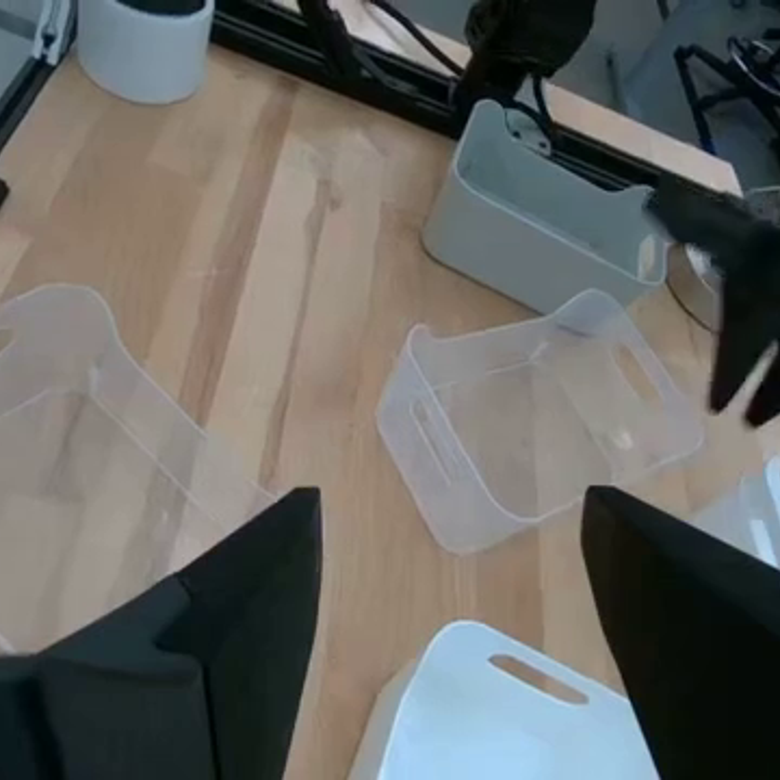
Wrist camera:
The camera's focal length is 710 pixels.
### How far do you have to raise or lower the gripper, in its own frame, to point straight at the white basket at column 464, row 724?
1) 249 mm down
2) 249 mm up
1

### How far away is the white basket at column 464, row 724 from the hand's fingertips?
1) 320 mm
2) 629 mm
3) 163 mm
1

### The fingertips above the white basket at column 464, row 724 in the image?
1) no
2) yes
2

